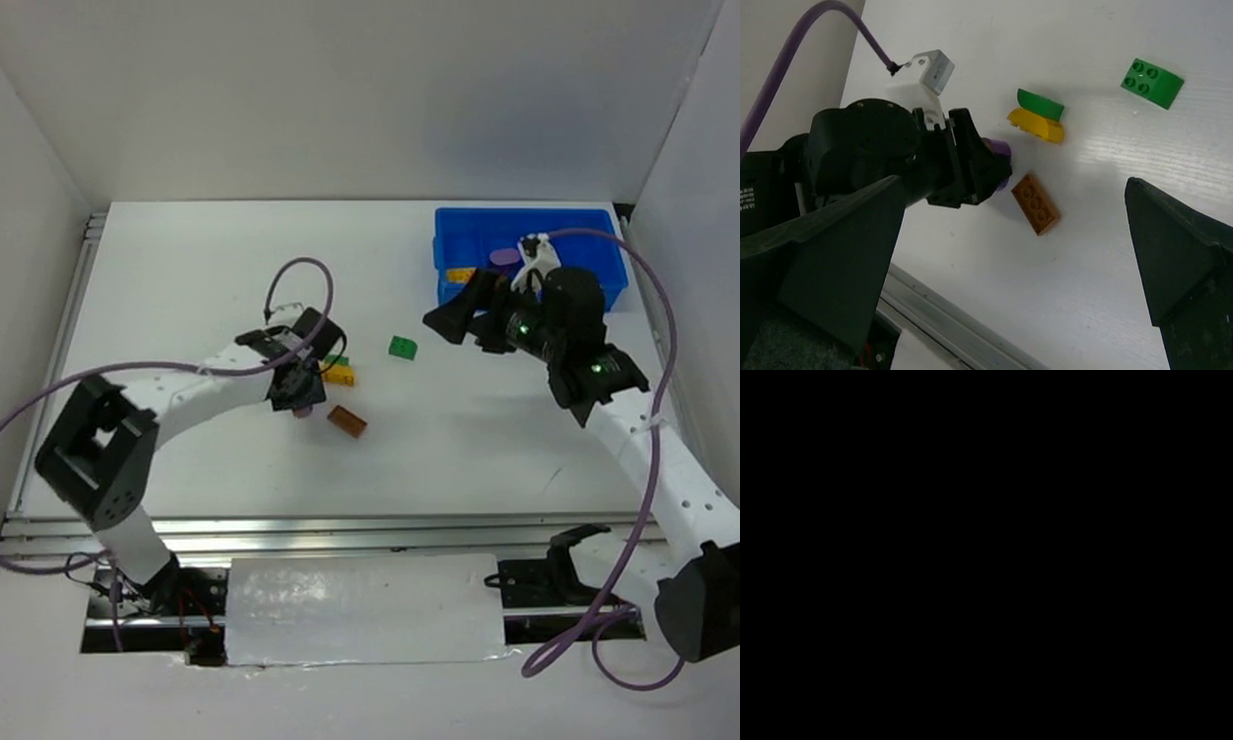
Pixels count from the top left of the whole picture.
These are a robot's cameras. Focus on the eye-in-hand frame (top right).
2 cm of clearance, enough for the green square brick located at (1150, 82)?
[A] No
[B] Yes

[A] No

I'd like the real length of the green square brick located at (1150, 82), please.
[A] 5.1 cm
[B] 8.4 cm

[A] 5.1 cm

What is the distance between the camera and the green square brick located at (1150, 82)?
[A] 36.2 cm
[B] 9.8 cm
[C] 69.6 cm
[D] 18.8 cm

[A] 36.2 cm

